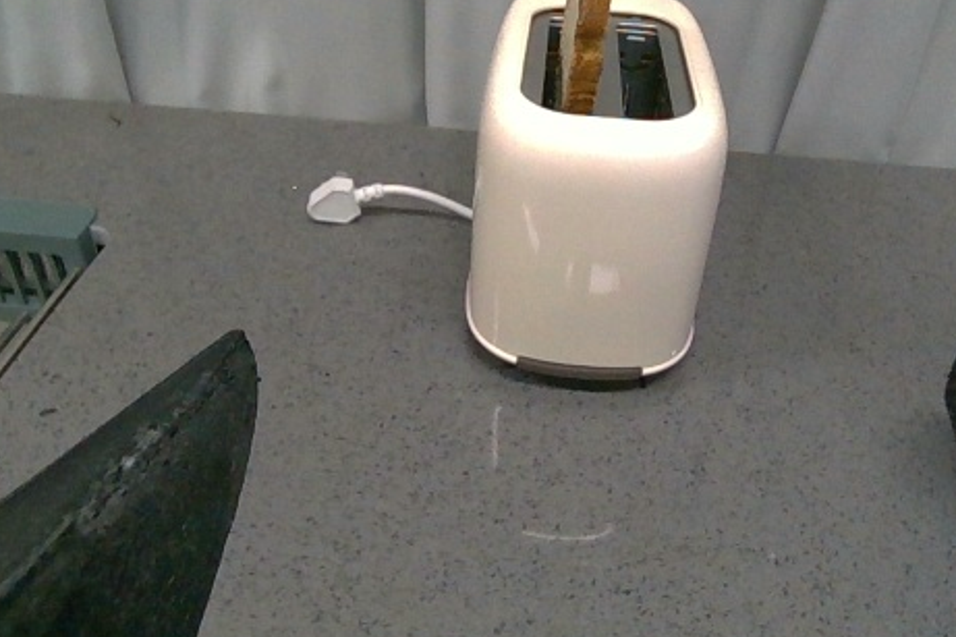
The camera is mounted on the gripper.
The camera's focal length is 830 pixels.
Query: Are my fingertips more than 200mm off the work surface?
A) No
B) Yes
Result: B) Yes
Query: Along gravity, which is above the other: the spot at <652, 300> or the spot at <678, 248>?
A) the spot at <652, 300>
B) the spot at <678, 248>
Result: B) the spot at <678, 248>
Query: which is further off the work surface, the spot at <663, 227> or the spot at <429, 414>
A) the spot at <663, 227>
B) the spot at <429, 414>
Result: A) the spot at <663, 227>
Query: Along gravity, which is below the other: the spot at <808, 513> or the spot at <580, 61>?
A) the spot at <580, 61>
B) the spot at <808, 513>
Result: B) the spot at <808, 513>
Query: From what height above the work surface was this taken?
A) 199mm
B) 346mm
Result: B) 346mm
